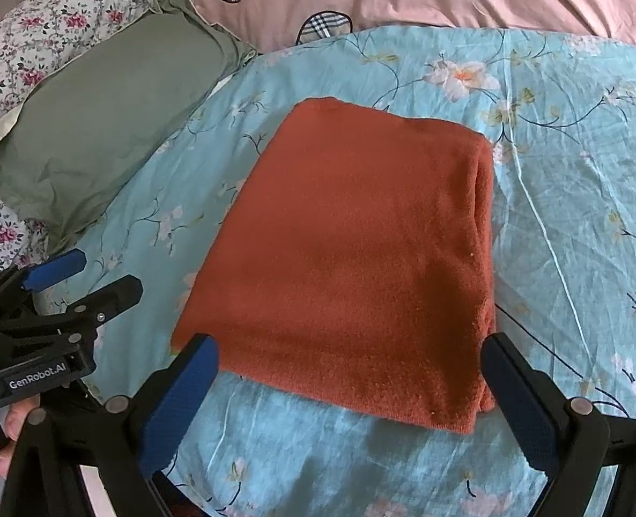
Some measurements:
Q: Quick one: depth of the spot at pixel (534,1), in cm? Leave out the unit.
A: 31.3
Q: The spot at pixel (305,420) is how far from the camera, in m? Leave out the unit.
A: 0.206
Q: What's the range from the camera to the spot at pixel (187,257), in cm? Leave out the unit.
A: 35.0
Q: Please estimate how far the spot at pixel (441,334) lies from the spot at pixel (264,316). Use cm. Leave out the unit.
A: 12.3
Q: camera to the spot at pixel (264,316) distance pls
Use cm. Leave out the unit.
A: 23.4
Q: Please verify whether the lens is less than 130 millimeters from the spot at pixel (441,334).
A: Nope.
